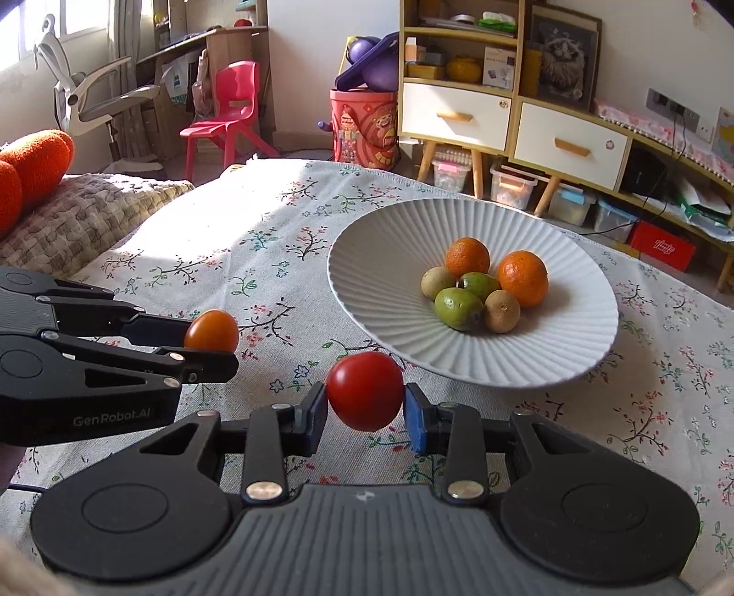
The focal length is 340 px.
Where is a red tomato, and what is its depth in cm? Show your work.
Position in the image: (365, 390)
Opposite edges: (361, 352), (371, 432)
Apparent span = √((371 − 361)² + (432 − 352)²) = 81 px
Physical span ≈ 3.3 cm
Depth = focal length × physical span / apparent span = 340 × 3.3 / 81 = 13.9 cm
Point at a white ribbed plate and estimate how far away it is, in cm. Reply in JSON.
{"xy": [376, 257], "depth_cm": 26.0}
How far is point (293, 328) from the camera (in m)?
0.238
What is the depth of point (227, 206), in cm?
37.3
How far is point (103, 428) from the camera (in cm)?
8.3
